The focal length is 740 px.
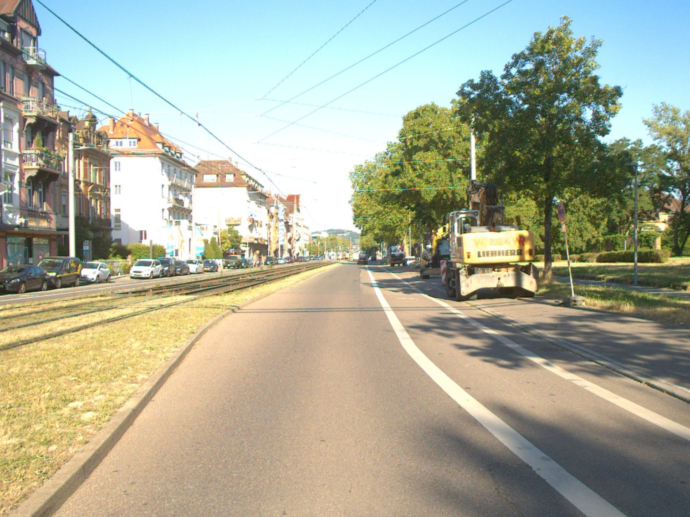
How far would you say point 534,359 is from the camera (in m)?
11.8

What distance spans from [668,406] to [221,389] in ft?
16.7

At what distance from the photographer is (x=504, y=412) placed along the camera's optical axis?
24.9ft

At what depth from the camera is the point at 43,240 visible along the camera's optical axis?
5476 centimetres

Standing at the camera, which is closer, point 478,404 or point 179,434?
point 179,434

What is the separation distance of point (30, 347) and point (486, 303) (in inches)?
628

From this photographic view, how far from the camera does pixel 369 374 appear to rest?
10059 mm

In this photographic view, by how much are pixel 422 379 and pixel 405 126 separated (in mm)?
53451

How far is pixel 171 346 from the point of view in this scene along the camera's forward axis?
1208 cm

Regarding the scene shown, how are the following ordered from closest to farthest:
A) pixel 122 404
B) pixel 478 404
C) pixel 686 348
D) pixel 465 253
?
1. pixel 122 404
2. pixel 478 404
3. pixel 686 348
4. pixel 465 253

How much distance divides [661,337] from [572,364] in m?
3.40

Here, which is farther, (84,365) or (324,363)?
(324,363)

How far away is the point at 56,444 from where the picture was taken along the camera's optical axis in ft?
18.3

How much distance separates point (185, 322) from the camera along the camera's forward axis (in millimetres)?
16409

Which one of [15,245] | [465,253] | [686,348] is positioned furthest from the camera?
[15,245]

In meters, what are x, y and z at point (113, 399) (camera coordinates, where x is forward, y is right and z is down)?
(7.35, -2.30, 1.34)

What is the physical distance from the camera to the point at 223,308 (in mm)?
21023

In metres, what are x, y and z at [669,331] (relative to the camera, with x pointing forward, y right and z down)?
(14.27, 6.33, 1.37)

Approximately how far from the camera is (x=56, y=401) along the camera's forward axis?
23.4 ft

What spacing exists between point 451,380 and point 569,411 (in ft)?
7.36

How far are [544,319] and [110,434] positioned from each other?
1422 cm

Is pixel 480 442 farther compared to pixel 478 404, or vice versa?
pixel 478 404

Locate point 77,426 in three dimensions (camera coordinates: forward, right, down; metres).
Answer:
(6.23, -2.25, 1.35)
